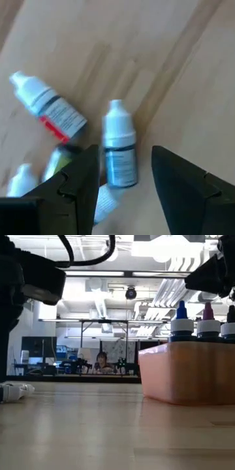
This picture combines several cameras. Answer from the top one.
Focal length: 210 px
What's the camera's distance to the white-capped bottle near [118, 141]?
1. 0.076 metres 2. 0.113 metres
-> 2
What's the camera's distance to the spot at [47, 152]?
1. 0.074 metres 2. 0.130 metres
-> 2
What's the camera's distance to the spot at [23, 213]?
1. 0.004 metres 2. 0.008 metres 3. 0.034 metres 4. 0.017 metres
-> 3
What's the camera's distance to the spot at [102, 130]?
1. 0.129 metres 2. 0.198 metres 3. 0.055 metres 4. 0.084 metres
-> 1
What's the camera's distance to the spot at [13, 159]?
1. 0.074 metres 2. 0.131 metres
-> 2
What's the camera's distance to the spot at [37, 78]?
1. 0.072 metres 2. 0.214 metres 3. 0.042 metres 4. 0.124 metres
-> 4
